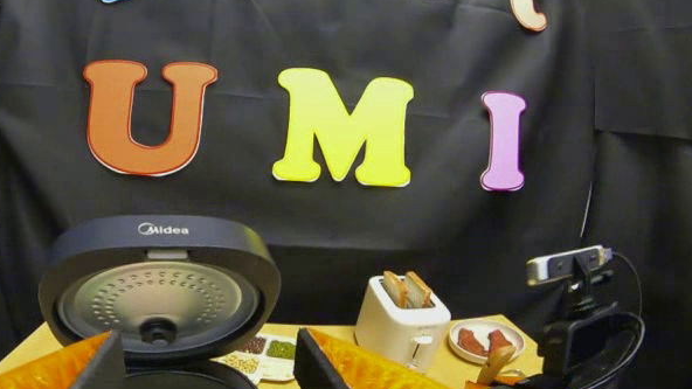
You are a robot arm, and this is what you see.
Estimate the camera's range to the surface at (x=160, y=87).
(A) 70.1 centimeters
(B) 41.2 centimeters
(A)
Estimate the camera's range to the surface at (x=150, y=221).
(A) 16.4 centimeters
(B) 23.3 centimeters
(B)
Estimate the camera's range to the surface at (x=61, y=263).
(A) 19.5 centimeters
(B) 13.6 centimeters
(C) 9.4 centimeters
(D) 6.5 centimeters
(A)
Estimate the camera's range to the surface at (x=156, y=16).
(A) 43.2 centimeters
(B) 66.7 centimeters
(B)
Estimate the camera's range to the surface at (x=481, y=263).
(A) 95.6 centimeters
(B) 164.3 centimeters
(A)
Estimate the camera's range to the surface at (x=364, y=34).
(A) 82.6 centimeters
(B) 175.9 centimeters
(A)
